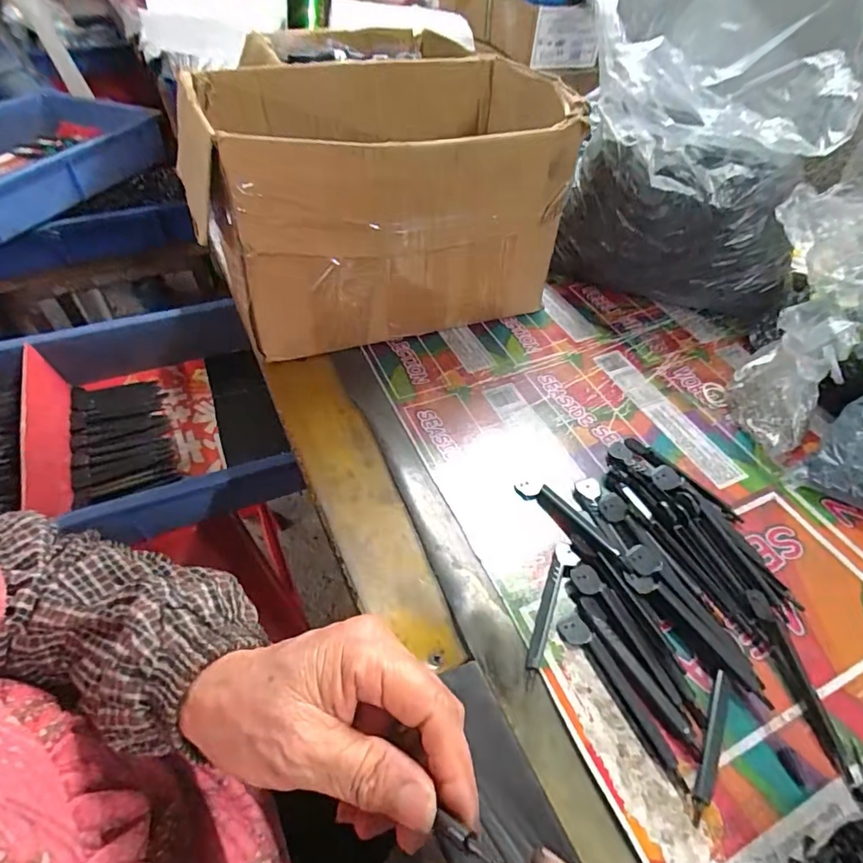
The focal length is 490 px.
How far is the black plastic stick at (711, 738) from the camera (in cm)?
25.0
